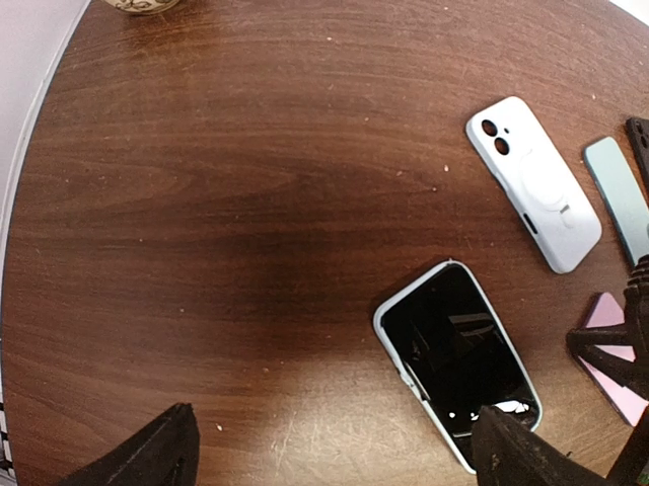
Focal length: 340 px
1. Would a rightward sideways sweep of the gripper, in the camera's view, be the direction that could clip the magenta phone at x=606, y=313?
yes
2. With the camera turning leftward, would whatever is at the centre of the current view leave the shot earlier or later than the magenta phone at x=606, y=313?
later
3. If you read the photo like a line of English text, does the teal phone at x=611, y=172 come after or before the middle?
after
